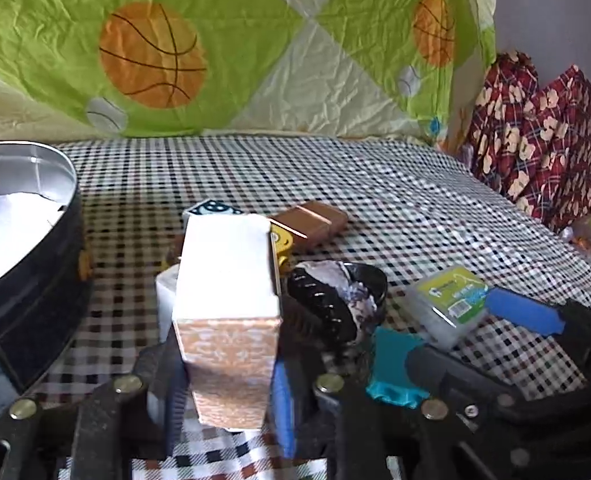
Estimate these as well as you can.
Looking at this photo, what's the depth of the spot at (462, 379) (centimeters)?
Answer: 11.4 centimeters
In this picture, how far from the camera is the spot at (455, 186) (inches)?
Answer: 21.8 inches
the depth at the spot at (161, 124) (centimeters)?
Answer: 47.3 centimeters
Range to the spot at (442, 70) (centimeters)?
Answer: 63.5 centimeters
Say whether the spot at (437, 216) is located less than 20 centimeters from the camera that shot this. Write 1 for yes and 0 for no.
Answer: 0
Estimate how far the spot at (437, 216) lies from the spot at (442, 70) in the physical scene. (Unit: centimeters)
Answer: 42.6 centimeters
